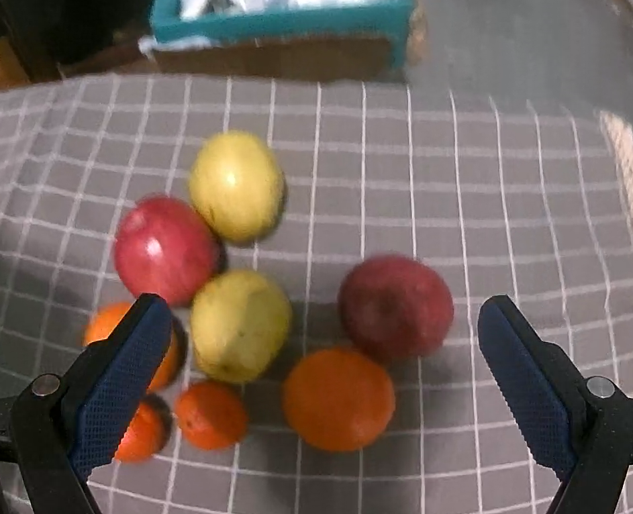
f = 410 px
- Give the depth of the bright red apple at (167, 249) relative to the camera. (Unit: cm)
- About 24.3 centimetres.
- Depth comparison between the point at (15, 199) and the largest at (338, 398): which is farther?
- The point at (15, 199).
- I want to know how far the dark red apple at (397, 308) is from the camera. (Unit: cm)
- About 24.5 centimetres.
- For the point at (30, 31) and the point at (466, 190), which is farther from the camera?
- The point at (30, 31).
